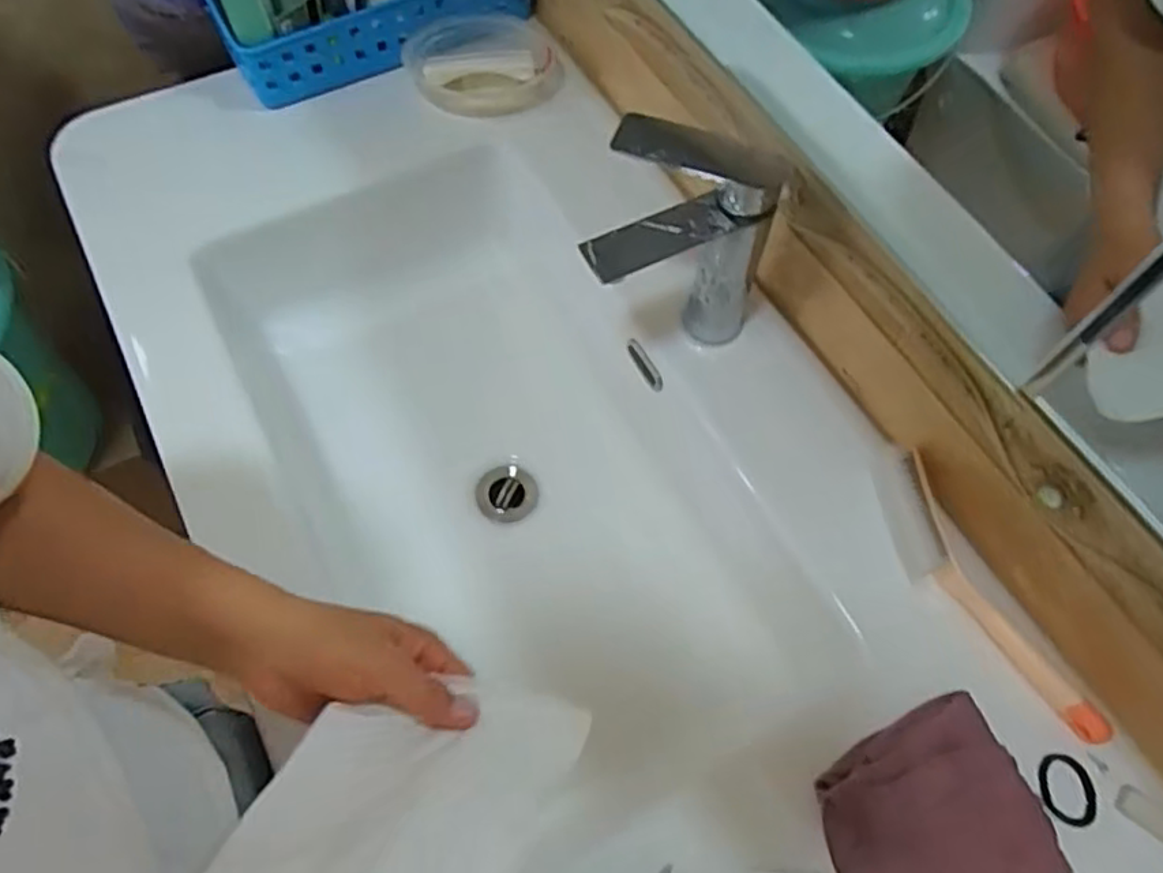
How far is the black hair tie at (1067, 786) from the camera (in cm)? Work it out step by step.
Endpoints: (1069, 754), (1069, 827)
Physical size: about 4.8 cm
Size in the image = 827 - 754 = 73 px
Focal length: about 790 px
Depth = focal length * physical size / size in the image = 790 * 4.8 / 73 = 51.9 cm
